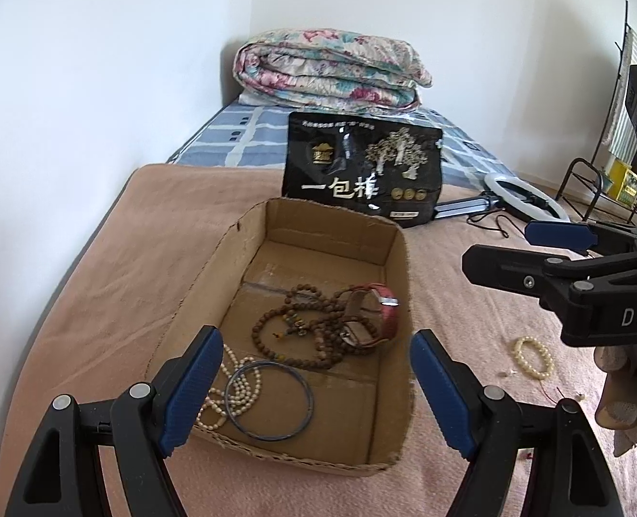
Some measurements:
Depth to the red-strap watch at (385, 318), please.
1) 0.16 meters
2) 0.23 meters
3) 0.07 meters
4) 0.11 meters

2

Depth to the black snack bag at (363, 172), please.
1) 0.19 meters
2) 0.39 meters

2

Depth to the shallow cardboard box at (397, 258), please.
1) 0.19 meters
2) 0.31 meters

2

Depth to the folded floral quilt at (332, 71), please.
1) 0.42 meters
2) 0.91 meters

2

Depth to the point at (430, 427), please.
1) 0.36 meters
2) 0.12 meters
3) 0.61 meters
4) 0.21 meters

4

